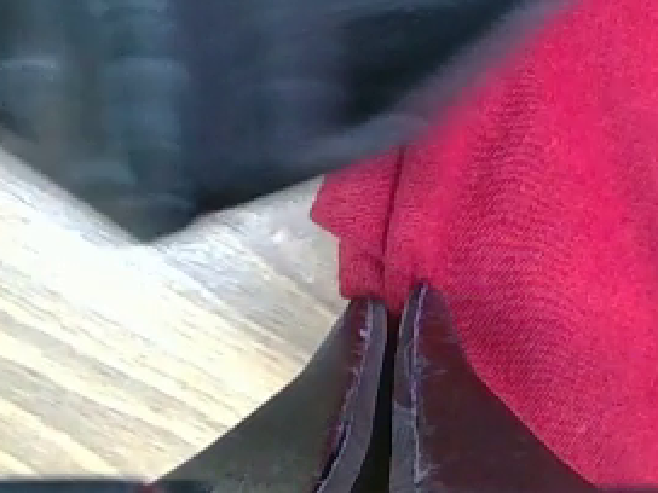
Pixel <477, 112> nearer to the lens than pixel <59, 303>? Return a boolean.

true

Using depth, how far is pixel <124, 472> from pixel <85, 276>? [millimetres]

44 mm

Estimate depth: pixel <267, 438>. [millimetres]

91 mm

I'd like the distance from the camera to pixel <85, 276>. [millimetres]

197 mm

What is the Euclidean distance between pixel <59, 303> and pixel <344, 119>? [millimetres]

149 mm

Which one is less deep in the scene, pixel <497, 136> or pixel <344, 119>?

pixel <344, 119>

